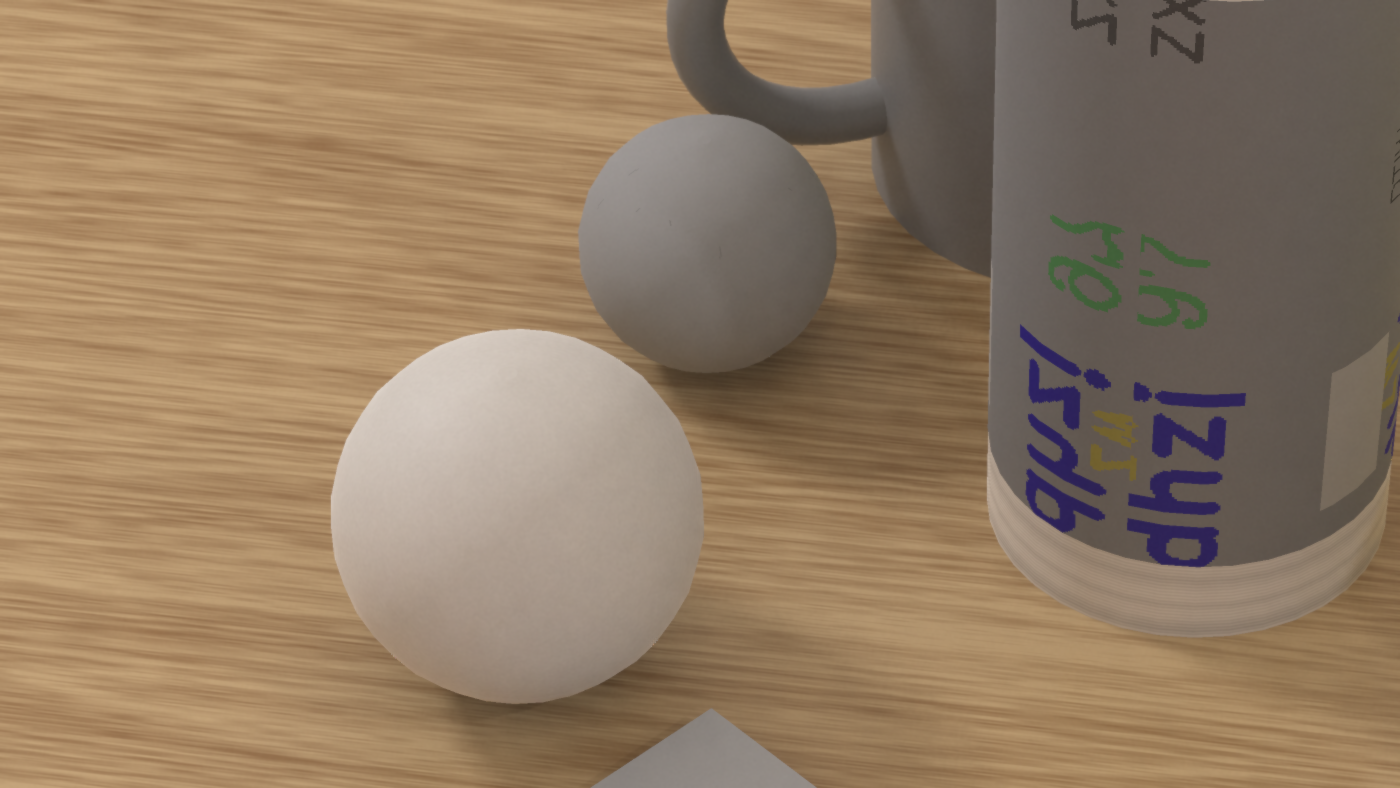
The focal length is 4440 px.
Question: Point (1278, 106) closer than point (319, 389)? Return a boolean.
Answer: True

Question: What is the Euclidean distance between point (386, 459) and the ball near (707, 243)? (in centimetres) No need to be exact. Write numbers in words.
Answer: Eight centimetres

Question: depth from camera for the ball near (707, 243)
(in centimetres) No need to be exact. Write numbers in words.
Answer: Seventy-one centimetres

